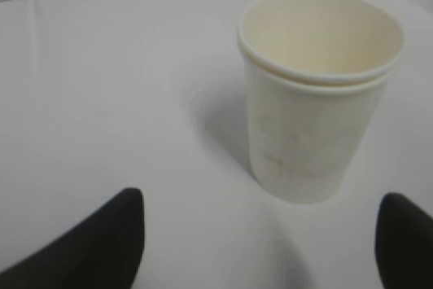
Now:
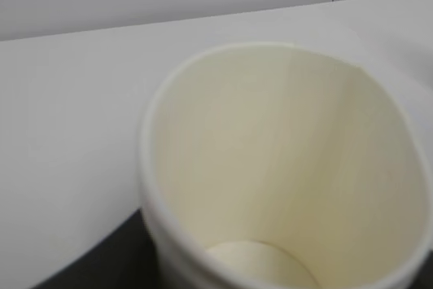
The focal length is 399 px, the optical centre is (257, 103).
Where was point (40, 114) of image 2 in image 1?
[153, 36]
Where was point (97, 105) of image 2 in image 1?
[188, 31]
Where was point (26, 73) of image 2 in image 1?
[135, 10]
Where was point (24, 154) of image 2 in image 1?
[151, 59]
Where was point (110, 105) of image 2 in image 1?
[196, 31]
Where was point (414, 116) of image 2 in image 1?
[418, 37]
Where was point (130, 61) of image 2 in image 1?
[204, 1]
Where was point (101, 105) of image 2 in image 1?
[190, 31]
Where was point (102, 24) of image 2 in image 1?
out of view
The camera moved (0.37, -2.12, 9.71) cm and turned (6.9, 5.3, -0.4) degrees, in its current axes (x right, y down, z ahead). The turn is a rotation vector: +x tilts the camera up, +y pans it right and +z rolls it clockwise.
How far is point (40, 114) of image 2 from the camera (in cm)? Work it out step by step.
In image 1: (153, 36)
Lens distortion: small
Without the rotation = (153, 36) rotated by (-6.9, -5.3, 0.4) degrees = (114, 83)
Parallax in x = 114 - 40 = 74 px
Pixels from centre = 114 - 257 = -143 px
Depth = (focal length * move right - pixels from centre * move ahead) / parallax = (399 * 0.37 - (-143) * 9.71) / 74 = (147.63 - (-1388.53)) / 74 = 1536.16 / 74 = 20.8 cm
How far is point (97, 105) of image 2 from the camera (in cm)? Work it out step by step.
In image 1: (188, 31)
Lens distortion: small
Without the rotation = (188, 31) rotated by (-6.9, -5.3, 0.4) degrees = (151, 78)
Parallax in x = 151 - 97 = 54 px
Pixels from centre = 151 - 257 = -106 px
Depth = (focal length * move right - pixels from centre * move ahead) / parallax = (399 * 0.37 - (-106) * 9.71) / 54 = (147.63 - (-1029.26)) / 54 = 1176.89 / 54 = 21.8 cm
